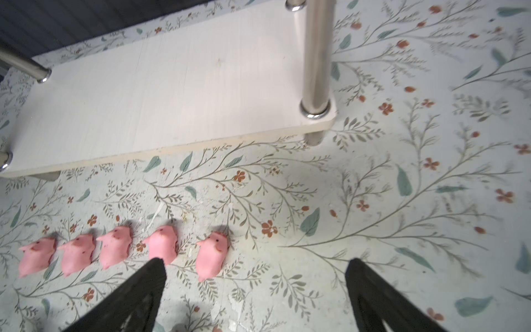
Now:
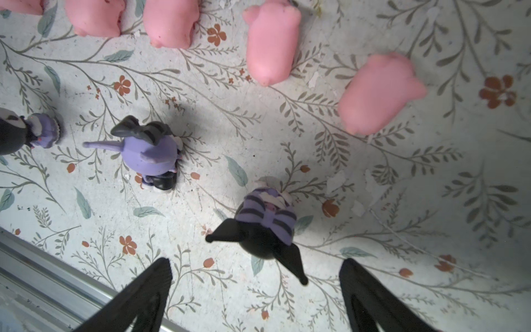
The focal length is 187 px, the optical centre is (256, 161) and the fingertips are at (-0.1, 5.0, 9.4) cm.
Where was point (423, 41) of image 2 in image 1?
[231, 217]
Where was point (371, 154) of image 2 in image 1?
[227, 284]
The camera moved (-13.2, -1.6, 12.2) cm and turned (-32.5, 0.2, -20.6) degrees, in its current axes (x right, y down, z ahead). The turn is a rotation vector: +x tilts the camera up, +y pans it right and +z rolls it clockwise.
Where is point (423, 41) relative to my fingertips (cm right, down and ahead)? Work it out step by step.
Same point in image 1: (231, 217)
Lens distortion: small
With the camera's turn undone = (231, 217) rotated by (32.5, -0.2, 20.6) degrees = (231, 97)
Disparity in x = 231 − 423 = -192 px
Pixels from centre = 231 − 256 = -25 px
Depth = (focal length × move right − pixels from centre × move ahead) / disparity = (187 × (-13.2) − (-25) × 12.2) / (-192) = (-2468.4 − (-305)) / (-192) = -2163.4 / (-192) = 11.3 cm
Right of the camera ≈ 10.2 cm
Down from the camera ≈ -6.9 cm
From the fingertips = (right, down, depth) − fingertips = (10.2, -6.9, 11.3) − (-0.1, 5.0, 9.4) = (10.3, -11.9, 1.9) cm
Would closing now pinch that exact spot? no
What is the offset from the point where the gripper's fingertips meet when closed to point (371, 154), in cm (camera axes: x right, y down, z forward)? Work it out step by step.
Same point in image 1: (227, 284)
Lens distortion: small
With the camera's turn undone = (227, 284) rotated by (32.5, -0.2, 20.6) degrees = (213, 151)
Disparity in x = 213 − 371 = -158 px
Pixels from centre = 213 − 256 = -43 px
Depth = (focal length × move right − pixels from centre × move ahead) / disparity = (187 × (-13.2) − (-43) × 12.2) / (-158) = (-2468.4 − (-524.6)) / (-158) = -1943.8 / (-158) = 12.3 cm
Right of the camera = (x − centre x) × depth / focal length = (371 − 256) × 12.3 / 187 = 7.6 cm
Down from the camera = (y − centre y) × depth / focal length = (154 − 161) × 12.3 / 187 = -0.5 cm
From the fingertips = (right, down, depth) − fingertips = (7.6, -0.5, 12.3) − (-0.1, 5.0, 9.4) = (7.7, -5.5, 2.9) cm
Would closing now pinch that exact spot? no
